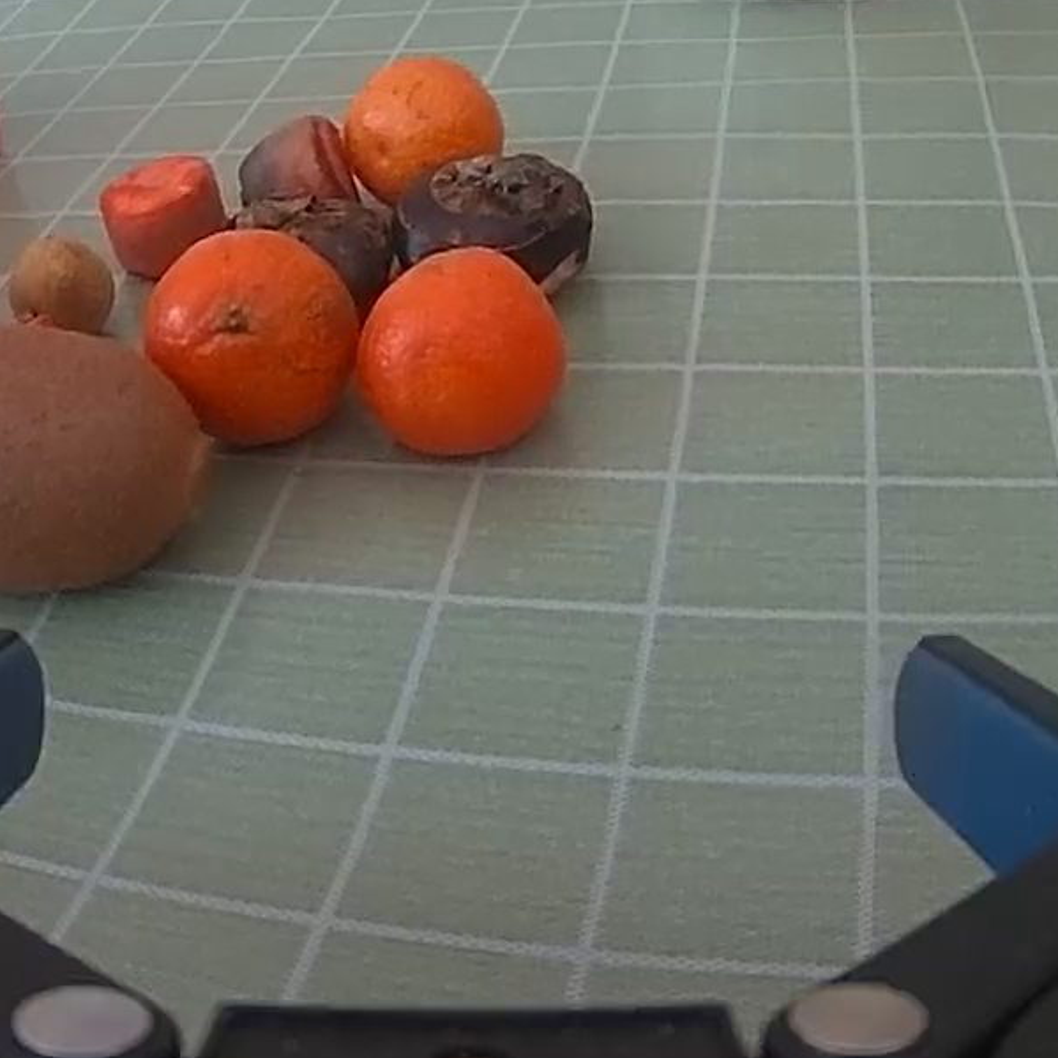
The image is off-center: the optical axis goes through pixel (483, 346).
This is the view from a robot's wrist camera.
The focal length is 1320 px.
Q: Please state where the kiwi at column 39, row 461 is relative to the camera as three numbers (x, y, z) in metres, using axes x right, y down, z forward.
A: -0.076, 0.022, 0.221
